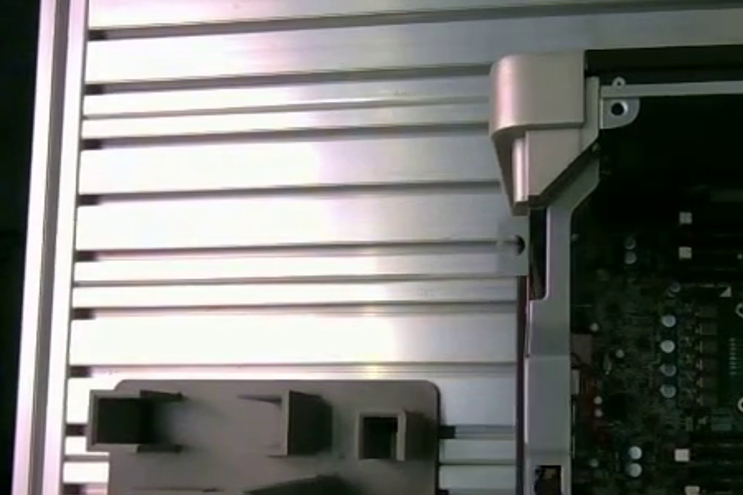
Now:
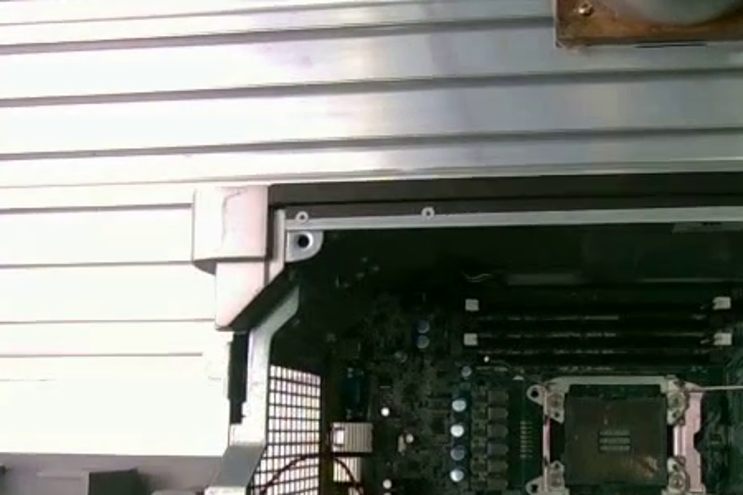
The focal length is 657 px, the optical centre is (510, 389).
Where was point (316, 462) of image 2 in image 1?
hidden
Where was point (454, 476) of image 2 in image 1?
[665, 392]
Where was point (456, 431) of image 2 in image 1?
[666, 347]
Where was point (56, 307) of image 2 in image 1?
[232, 233]
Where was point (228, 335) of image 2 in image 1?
[527, 210]
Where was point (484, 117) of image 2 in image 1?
[676, 40]
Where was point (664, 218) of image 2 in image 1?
out of view
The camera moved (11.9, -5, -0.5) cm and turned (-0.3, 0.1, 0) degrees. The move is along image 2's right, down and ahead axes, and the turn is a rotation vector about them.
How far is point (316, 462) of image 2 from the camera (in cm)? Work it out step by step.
In image 1: hidden, so can't triangulate
Depth ≈ 34.5 cm
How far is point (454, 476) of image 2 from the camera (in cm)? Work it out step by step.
In image 1: (665, 392)
Lens distortion: small
Corrected for the turn = (665, 392) rotated by (0.3, -0.1, 0) degrees = (664, 389)
Parallax in x = 664 − 454 = 210 px
Pixels from centre = 664 − 510 = 154 px
Depth = (focal length × move right − pixels from centre × move ahead) ÷ parallax = (657 × 11.9 − 154 × (-0.5)) ÷ 210 = (7818.3 − (-77)) ÷ 210 = 7895.3 ÷ 210 = 37.6 cm
